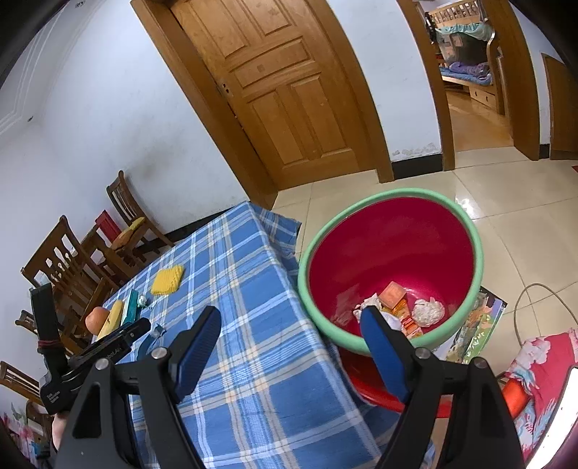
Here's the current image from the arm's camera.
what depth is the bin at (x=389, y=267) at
415 mm.
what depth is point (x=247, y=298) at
271 mm.
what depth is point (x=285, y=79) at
1085 mm.
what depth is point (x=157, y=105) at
1056 mm.
